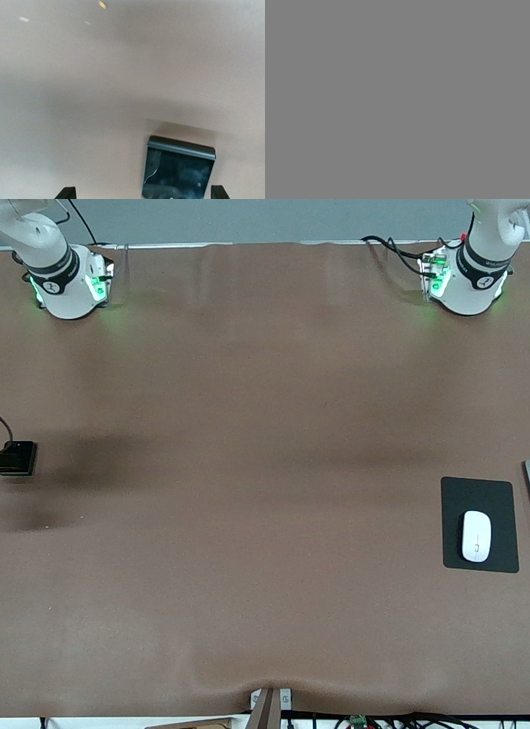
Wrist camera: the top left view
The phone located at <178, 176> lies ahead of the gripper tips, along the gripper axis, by 0.09m.
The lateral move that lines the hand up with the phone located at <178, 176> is 0.03m right.
